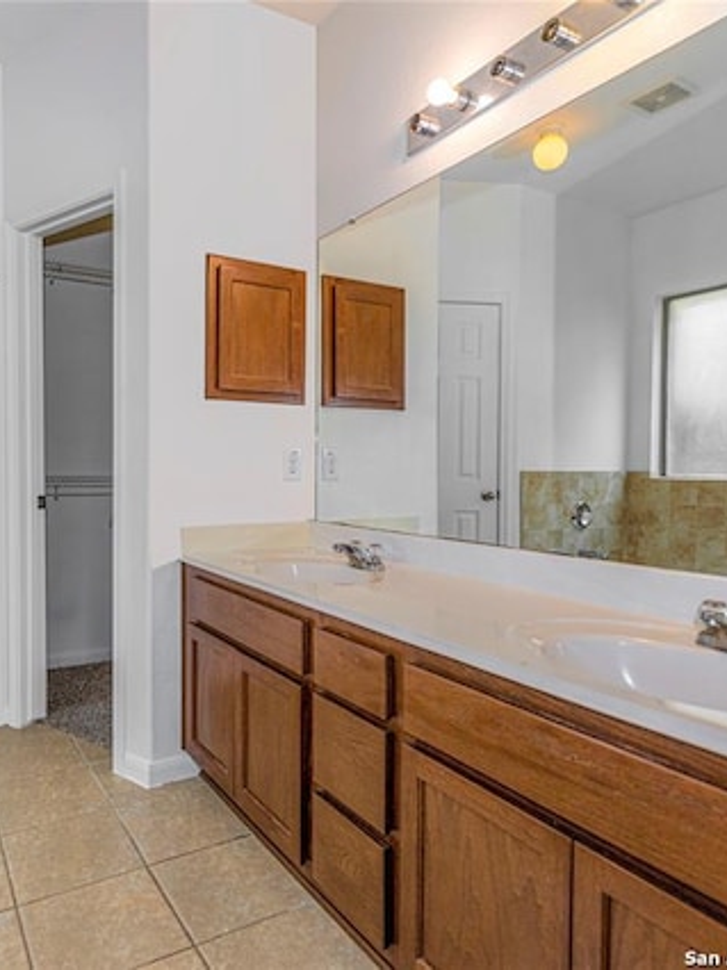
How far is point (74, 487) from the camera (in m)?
3.67
